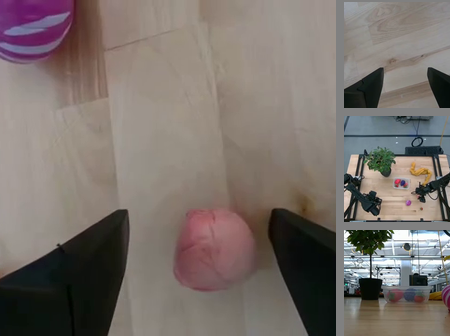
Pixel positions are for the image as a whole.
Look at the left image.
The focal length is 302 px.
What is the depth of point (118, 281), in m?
0.09
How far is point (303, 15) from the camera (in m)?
0.11
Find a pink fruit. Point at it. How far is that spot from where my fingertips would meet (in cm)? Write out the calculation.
Where the fingertips would meet: at (198, 220), depth ≈ 10.9 cm
Pink fruit: at (215, 249), depth ≈ 9.3 cm
Forward = object depth − fingertip depth = 9.3 − 10.9 = -1.6 cm
Right of the fingertips ≈ 0.4 cm
Down from the fingertips ≈ 0.6 cm
Total distance = √(forward² + right² + down²) = √((-1.6)² + 0.4² + 0.6²) = 1.8 cm
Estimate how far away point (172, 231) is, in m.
0.12
